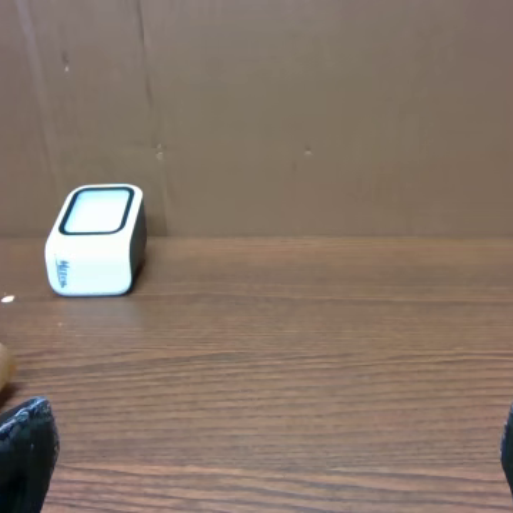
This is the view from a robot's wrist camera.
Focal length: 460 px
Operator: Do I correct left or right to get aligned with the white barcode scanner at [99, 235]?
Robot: Hmm, left.
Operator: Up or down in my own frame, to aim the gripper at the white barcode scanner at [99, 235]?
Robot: Shift down.
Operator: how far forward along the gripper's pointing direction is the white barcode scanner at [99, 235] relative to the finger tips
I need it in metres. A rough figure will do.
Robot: Still 0.39 meters.
